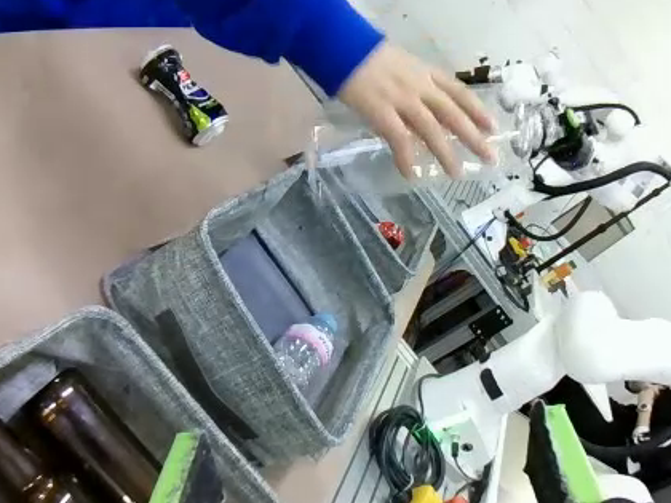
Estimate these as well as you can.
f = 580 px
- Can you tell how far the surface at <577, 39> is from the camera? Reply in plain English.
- The surface at <577, 39> sits 2730mm from the camera.
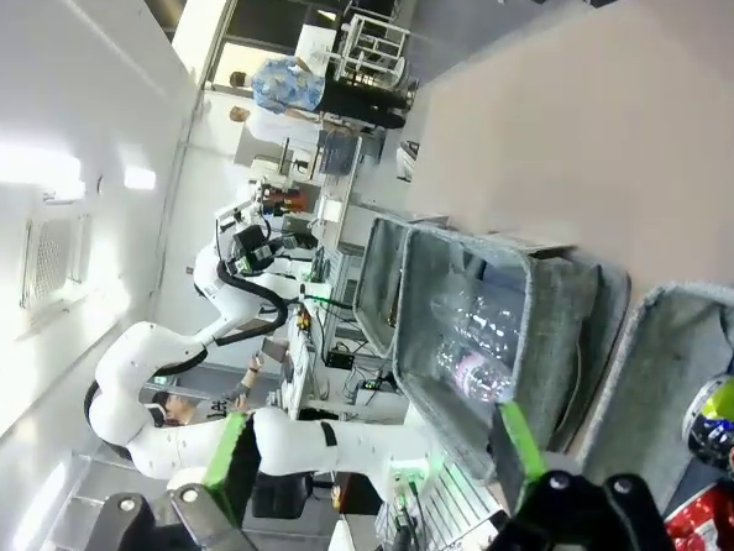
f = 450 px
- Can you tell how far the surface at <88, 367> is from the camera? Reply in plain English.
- The surface at <88, 367> sits 3448mm from the camera.
